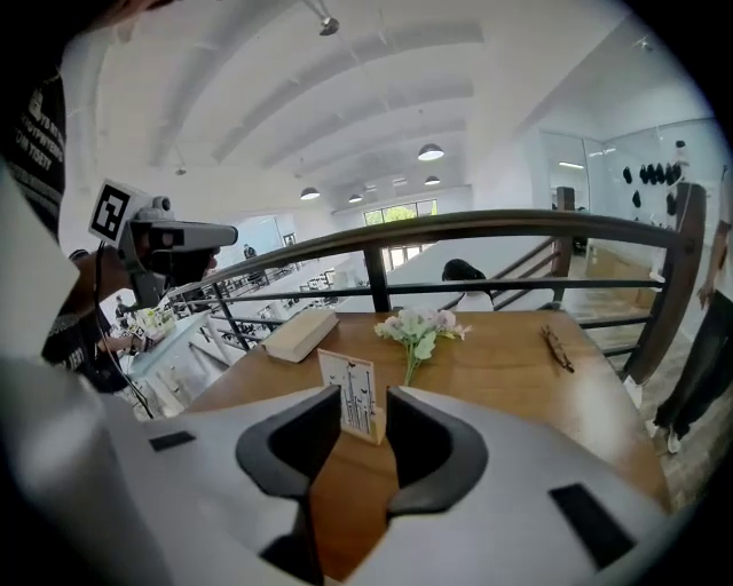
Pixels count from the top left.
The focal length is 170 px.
**Which is nearer in depth, the spot at (244, 185) or the card stand at (347, 389)?**
The nearer one is the card stand at (347, 389).

**Which is nearer in depth, the spot at (467, 256) or the spot at (395, 145)?**
The nearer one is the spot at (467, 256).

**Which is nearer in depth, the spot at (213, 246) or the spot at (215, 208)?**
The nearer one is the spot at (213, 246).

**Which is nearer in depth, the spot at (385, 300) or the spot at (482, 372)?**
The nearer one is the spot at (482, 372).

